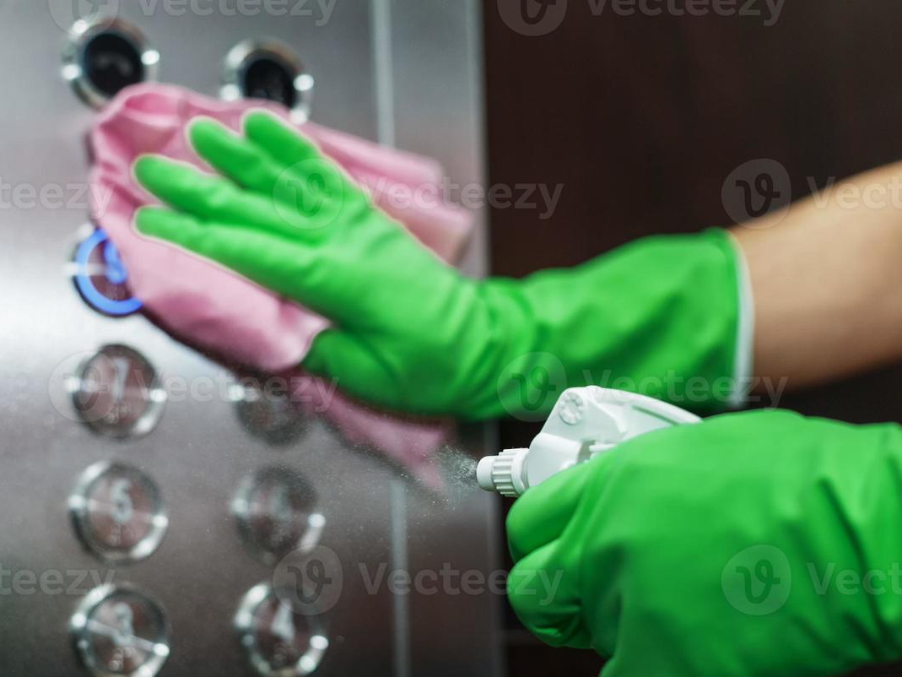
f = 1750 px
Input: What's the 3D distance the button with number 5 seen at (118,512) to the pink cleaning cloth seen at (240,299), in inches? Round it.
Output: 4
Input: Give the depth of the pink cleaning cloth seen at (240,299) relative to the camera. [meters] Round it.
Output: 0.66
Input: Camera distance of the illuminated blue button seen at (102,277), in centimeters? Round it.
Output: 66
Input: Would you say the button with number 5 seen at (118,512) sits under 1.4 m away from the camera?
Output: yes
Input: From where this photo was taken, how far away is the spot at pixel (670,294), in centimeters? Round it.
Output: 73
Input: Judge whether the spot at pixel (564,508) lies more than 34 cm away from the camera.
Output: yes
